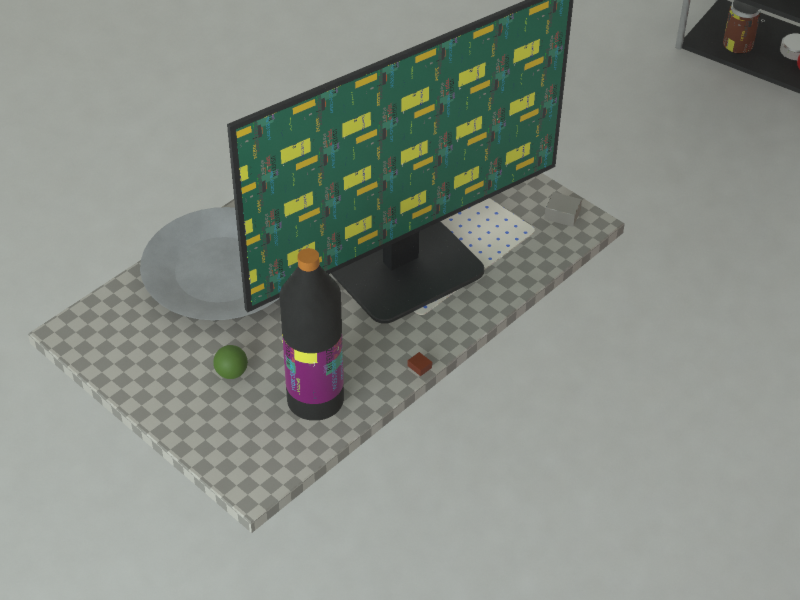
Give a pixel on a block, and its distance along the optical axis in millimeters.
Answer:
[563, 209], 2612 millimeters

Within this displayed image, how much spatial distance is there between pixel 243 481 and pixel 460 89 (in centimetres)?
67.4

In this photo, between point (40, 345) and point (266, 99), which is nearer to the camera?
point (40, 345)

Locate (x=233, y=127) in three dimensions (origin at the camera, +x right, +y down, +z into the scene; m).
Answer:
(-0.228, -0.236, 2.097)

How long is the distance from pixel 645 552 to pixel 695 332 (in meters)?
0.632

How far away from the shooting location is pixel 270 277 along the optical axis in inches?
92.24

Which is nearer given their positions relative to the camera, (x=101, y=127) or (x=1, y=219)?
(x=1, y=219)

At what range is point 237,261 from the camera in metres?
2.554

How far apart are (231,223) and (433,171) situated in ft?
1.301

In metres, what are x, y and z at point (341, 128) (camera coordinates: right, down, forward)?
(-0.085, -0.249, 2.226)

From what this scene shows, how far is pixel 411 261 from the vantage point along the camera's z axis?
254.5 centimetres

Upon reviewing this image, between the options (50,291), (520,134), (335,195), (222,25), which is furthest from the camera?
(222,25)

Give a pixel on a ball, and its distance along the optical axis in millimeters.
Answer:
[230,362], 2346 millimeters

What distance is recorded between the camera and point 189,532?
314.4 cm

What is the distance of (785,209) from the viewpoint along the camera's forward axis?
3.821 m

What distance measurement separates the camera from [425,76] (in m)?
2.262

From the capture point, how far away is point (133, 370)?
2394 mm

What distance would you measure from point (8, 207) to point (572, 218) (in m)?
1.744

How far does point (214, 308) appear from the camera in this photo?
8.113 ft
